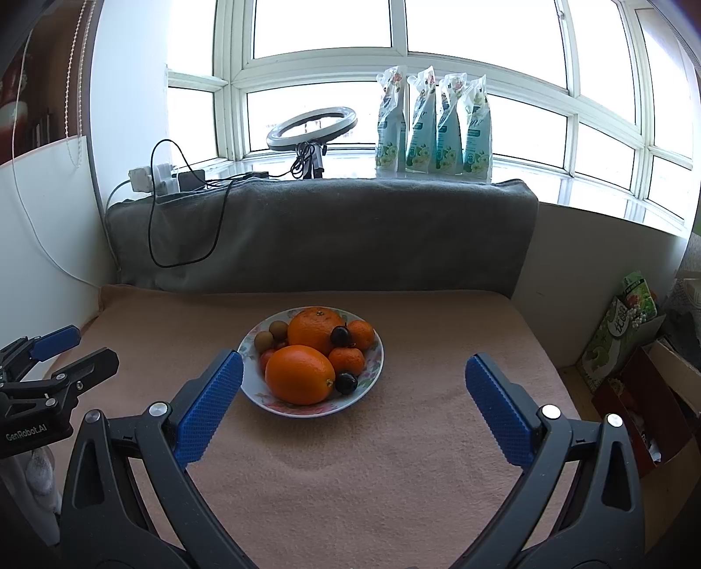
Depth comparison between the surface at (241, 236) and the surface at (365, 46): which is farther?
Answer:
the surface at (365, 46)
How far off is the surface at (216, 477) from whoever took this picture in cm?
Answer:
18.6 centimetres
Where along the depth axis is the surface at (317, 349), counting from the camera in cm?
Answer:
30.3 centimetres
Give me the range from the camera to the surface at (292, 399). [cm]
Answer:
25.1 centimetres
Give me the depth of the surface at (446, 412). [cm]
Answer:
25.7 centimetres
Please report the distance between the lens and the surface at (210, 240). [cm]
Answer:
40.1 centimetres
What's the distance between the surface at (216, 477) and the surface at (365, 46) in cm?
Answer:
130.6 centimetres
